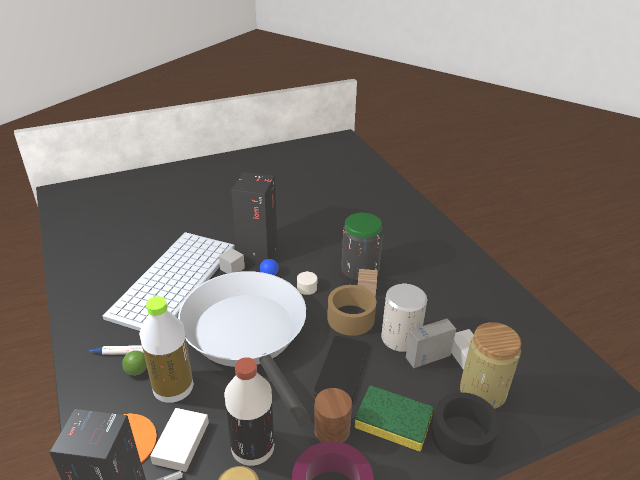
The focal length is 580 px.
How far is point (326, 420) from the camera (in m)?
0.883
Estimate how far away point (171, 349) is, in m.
0.912
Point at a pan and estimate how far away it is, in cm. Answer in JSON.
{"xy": [247, 324], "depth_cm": 112.6}
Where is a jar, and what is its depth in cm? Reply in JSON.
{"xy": [361, 244], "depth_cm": 117.9}
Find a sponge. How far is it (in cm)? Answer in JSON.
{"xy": [394, 417], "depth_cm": 92.9}
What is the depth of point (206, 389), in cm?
100.3
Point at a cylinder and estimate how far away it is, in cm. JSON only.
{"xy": [332, 415], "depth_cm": 88.0}
